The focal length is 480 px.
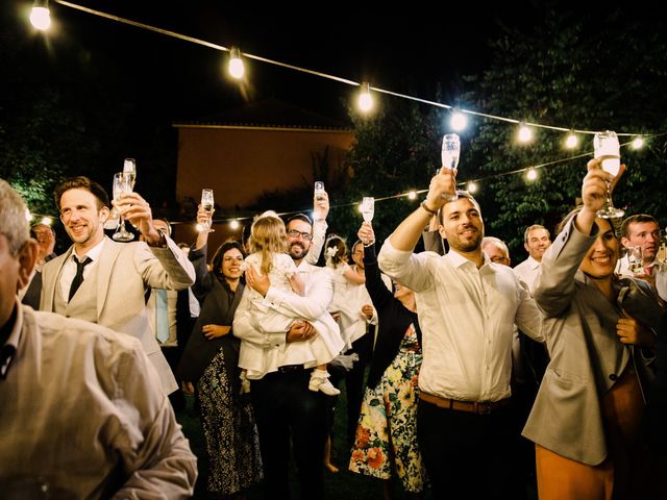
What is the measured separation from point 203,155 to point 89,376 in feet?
89.1

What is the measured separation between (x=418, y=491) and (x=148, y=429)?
289cm

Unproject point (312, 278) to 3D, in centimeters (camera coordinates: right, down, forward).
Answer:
(-17, 23, 392)

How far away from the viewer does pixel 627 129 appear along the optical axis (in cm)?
984

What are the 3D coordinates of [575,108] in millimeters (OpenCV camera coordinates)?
(5357, -3122, 10594)

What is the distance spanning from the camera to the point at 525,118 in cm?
1145

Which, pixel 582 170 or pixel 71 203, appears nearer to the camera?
pixel 71 203

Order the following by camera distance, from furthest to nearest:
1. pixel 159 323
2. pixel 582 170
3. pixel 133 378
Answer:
pixel 582 170 > pixel 159 323 > pixel 133 378

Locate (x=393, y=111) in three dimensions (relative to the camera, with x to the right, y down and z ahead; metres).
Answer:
(2.29, -5.29, 18.34)

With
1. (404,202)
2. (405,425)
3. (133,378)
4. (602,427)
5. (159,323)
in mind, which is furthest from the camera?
(404,202)

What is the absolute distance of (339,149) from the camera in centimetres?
2758

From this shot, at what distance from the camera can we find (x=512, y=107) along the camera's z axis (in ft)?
39.7

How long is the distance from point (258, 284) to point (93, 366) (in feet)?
6.96

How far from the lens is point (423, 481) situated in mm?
3734

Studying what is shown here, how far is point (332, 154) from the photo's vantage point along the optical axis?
2741 centimetres

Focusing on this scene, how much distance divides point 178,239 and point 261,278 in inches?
845

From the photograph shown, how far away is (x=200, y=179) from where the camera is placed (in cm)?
2717

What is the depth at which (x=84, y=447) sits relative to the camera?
128cm

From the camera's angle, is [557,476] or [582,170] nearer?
[557,476]

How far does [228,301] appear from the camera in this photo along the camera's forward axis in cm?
449

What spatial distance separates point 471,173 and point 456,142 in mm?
13288

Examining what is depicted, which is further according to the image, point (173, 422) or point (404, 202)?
point (404, 202)

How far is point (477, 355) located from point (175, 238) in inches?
886
